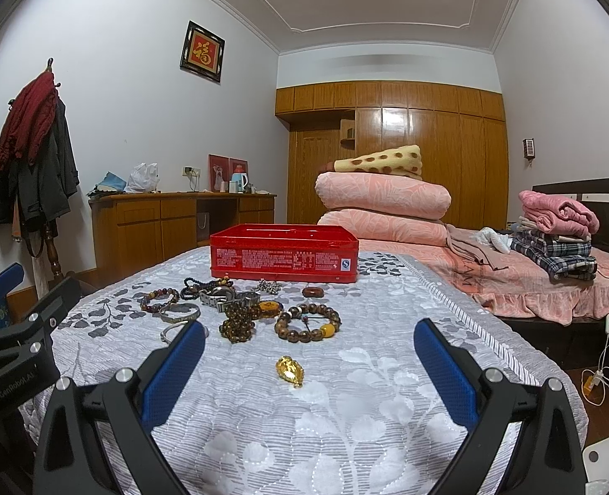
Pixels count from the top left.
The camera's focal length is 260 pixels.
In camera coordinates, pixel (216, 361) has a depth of 18.5 centimeters.
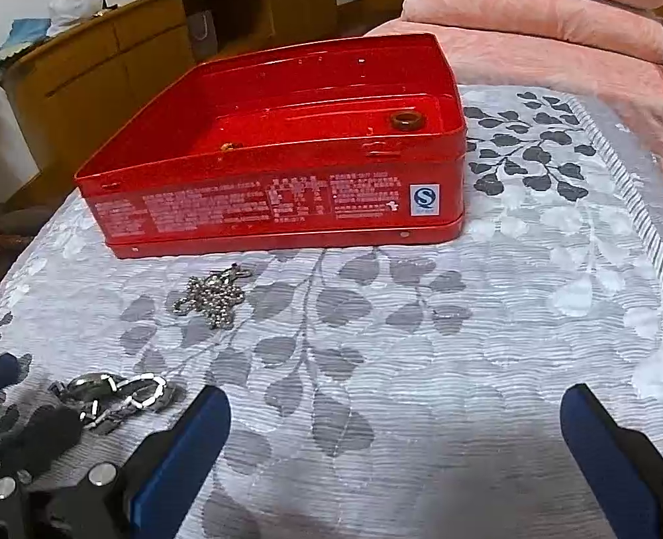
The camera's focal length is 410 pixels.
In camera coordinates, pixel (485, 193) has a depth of 24.8 centimeters.
